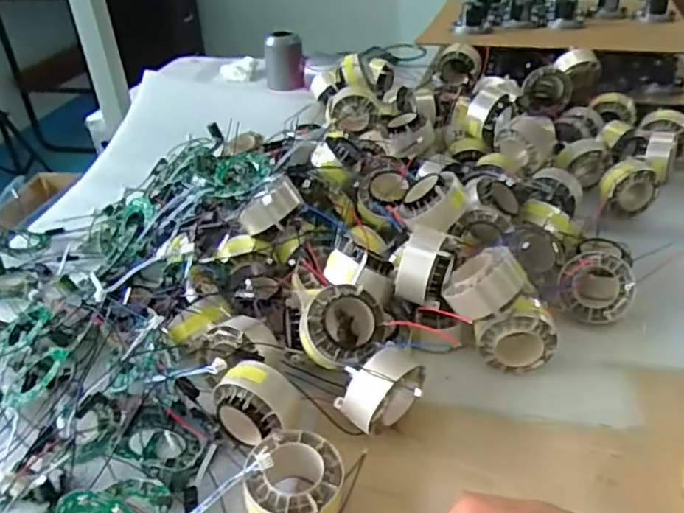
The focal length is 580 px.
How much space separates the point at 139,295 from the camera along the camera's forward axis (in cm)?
54.2

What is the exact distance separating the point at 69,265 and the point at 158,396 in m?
0.272

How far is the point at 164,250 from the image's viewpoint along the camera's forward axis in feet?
1.894

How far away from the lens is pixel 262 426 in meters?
0.425

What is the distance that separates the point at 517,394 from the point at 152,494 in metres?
0.300

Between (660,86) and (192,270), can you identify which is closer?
(192,270)

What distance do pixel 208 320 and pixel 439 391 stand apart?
0.209 meters

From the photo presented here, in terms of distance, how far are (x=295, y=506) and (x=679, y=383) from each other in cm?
34.5

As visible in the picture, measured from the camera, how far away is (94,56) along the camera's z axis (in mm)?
935

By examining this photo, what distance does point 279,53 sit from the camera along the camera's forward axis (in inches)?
43.22

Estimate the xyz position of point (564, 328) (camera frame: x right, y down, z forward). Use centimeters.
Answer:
(20.6, 6.7, 53.9)

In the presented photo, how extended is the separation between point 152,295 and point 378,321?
0.729 feet

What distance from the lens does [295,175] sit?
62.7cm

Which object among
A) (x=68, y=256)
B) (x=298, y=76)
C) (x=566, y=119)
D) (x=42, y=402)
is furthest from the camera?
(x=298, y=76)

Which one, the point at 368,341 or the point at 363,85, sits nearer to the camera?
the point at 368,341

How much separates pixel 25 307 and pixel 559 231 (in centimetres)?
55.6

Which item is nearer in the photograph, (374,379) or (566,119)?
(374,379)

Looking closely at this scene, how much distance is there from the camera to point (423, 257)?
48.7cm

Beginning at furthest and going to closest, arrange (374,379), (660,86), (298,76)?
(298,76) → (660,86) → (374,379)

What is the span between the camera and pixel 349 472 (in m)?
0.433

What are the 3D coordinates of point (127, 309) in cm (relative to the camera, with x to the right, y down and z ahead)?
(-18.6, 4.6, 50.4)

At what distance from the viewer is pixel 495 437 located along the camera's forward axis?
0.467 meters

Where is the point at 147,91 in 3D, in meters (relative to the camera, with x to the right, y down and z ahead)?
(-0.327, -0.276, 0.974)
